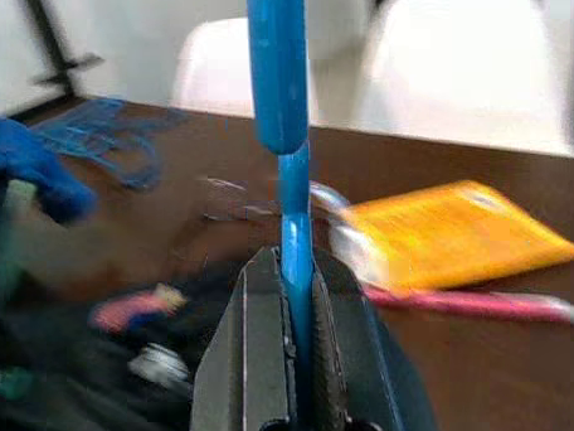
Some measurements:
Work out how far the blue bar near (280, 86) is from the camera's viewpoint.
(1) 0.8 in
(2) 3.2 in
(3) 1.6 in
2

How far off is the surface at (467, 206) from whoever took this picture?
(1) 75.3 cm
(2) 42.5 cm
2

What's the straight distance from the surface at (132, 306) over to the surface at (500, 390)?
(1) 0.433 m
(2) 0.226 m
2

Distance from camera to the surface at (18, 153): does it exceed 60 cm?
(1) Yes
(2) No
2

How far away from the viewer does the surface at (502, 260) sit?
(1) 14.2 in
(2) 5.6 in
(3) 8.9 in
1

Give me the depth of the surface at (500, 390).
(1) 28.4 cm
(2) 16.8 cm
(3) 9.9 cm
1

